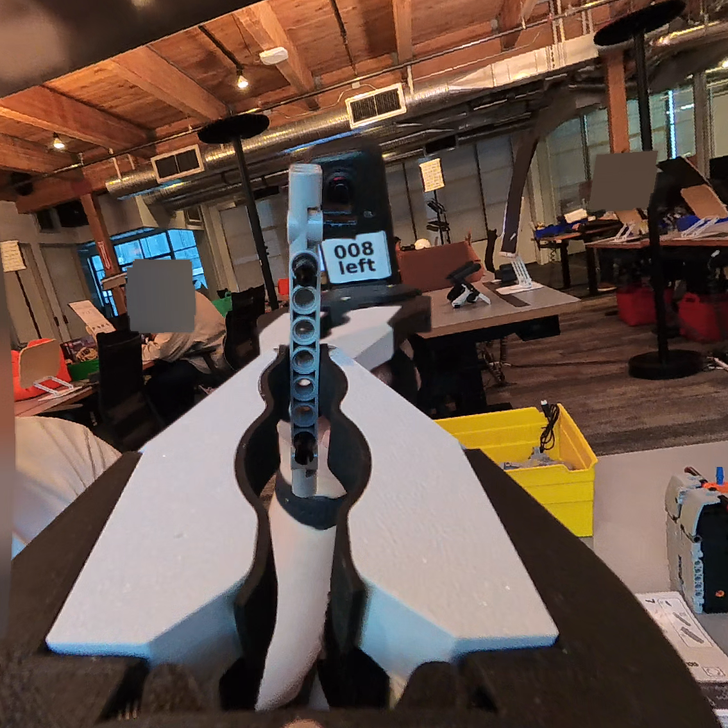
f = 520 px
1. depth of the upright grey perforated beam at [304, 345]
Measure in m.
From the viewpoint of this photo, the upright grey perforated beam at [304, 345] is 0.13m away.
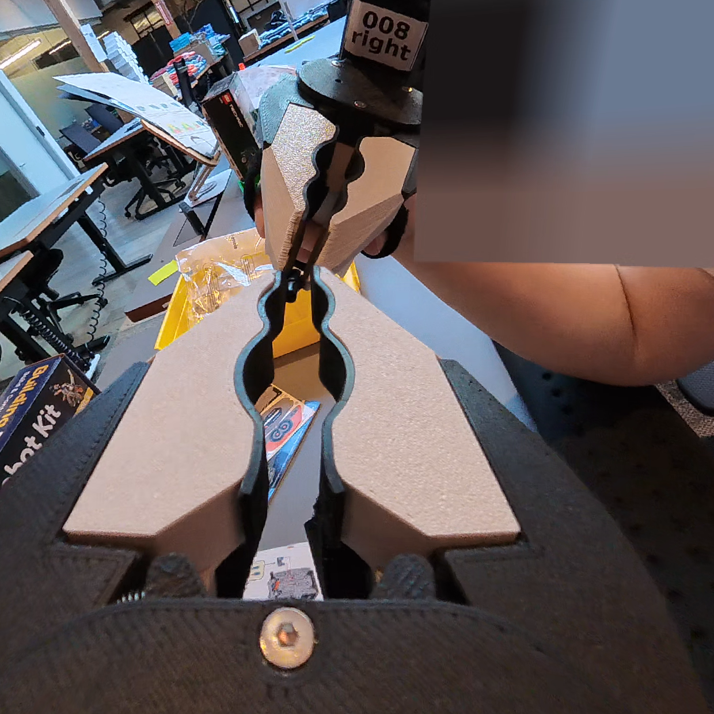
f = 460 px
2. depth of point [521, 345]
Measure in m.
From the viewpoint of this photo, point [521, 345] is 0.41m away.
